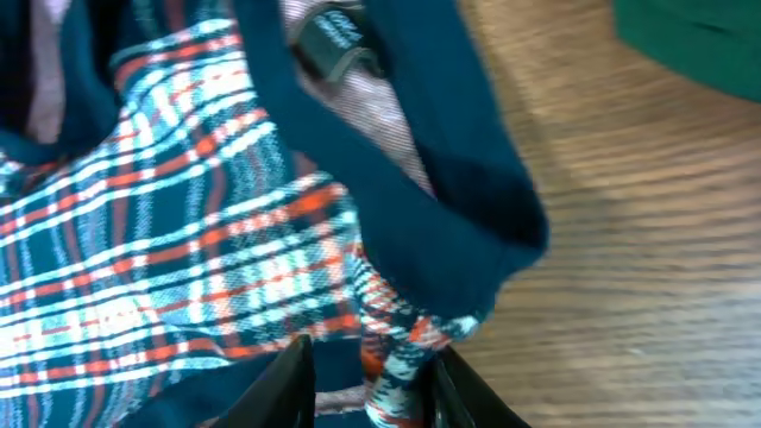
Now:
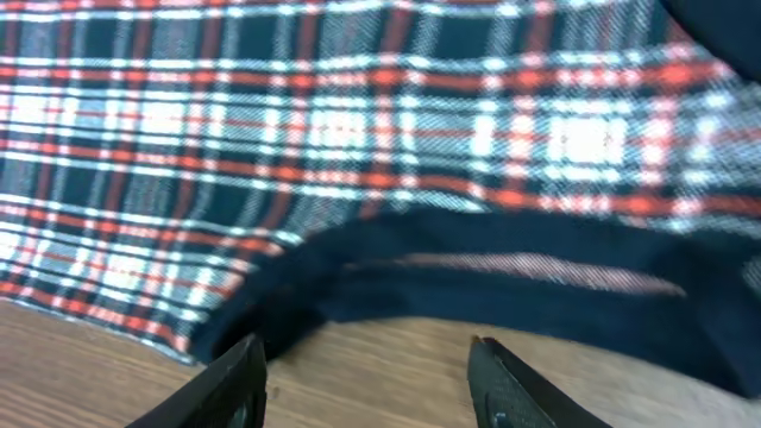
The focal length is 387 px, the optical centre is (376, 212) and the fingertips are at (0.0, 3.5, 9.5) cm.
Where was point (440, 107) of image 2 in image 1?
[164, 283]
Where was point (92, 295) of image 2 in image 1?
out of view
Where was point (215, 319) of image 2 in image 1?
out of view
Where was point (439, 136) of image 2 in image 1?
[171, 310]
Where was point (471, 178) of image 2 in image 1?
[209, 340]
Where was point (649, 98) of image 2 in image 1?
[306, 225]
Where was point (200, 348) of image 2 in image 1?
out of view
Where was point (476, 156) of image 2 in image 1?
[197, 323]
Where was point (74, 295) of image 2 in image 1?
out of view
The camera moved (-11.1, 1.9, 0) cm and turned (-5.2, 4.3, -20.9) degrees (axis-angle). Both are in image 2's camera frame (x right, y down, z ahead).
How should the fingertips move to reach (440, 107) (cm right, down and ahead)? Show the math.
In image 1: (164, 283)
Lens distortion: small
Without the rotation = (164, 283) rotated by (5.2, -4.3, 20.9) degrees = (120, 162)
Disparity in x = 120 - 440 = -320 px
Pixels from centre = 120 - 376 = -256 px
Depth = (focal length × move right - pixels from centre × move ahead) / disparity = (387 × (-11.1) - (-256) × 0) / (-320) = (-4295.7 - 0) / (-320) = -4295.7 / (-320) = 13.4 cm
Right of the camera = (x - centre x) × depth / focal length = (440 - 376) × 13.4 / 387 = 2.2 cm
Down from the camera = (y - centre y) × depth / focal length = (107 - 212) × 13.4 / 387 = -3.6 cm
From the fingertips = (right, down, depth) - fingertips = (2.2, -3.6, 13.4) - (0.0, 3.5, 9.5) = (2.2, -7.1, 3.9) cm
Is that point where the fingertips would close? no
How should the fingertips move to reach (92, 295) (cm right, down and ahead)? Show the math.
In image 1: out of view, so can't triangulate
Depth by eye ≈ 18.0 cm
Right of the camera ≈ -13.4 cm
Down from the camera ≈ 3.9 cm
From the fingertips = (right, down, depth) - fingertips = (-13.4, 3.9, 18.0) - (0.0, 3.5, 9.5) = (-13.4, 0.4, 8.5) cm
Is that point where the fingertips would close? no
